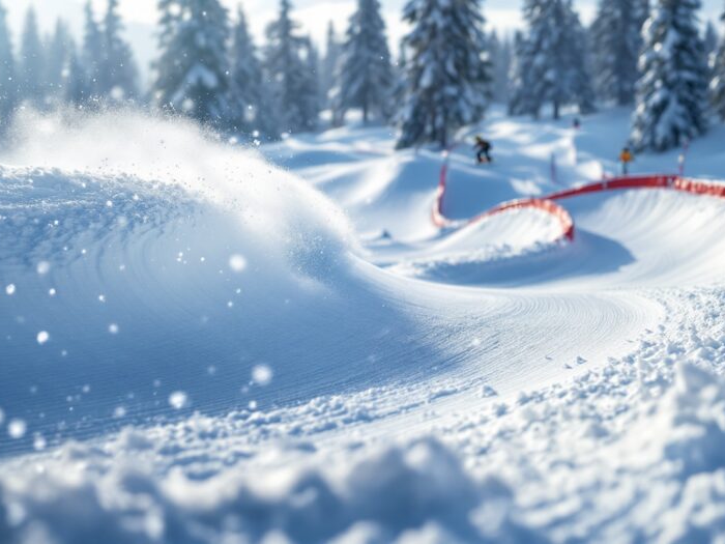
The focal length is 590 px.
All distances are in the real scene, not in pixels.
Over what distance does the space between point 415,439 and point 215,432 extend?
1590 millimetres

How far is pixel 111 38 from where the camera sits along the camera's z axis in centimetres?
5987

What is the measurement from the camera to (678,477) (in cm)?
291

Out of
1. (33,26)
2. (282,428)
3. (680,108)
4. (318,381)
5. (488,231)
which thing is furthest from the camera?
(33,26)

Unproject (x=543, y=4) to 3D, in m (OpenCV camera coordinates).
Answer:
(13.56, -20.05, 44.42)

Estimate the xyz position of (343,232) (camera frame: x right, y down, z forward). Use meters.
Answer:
(-0.31, -0.64, 9.70)

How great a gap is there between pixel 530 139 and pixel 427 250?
2477cm

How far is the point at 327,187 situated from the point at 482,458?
2620cm

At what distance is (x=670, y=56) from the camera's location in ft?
98.6

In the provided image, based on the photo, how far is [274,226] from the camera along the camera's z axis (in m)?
8.04

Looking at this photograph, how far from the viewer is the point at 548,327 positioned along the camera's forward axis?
6.84 meters

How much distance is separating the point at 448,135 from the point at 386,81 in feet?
63.1

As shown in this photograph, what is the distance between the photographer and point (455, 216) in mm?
24081

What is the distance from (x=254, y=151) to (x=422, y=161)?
600 inches

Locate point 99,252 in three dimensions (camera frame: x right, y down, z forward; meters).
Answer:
(-2.67, -0.20, 6.04)

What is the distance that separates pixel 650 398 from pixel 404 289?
4.51 m

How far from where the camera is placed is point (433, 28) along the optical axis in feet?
107

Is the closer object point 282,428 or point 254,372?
point 282,428

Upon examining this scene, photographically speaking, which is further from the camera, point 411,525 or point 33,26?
point 33,26

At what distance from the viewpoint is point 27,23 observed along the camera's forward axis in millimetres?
65817

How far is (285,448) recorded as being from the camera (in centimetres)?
365

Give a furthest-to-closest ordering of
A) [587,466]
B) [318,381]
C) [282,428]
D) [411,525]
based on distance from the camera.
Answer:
[318,381]
[282,428]
[587,466]
[411,525]

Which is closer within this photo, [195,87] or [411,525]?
[411,525]
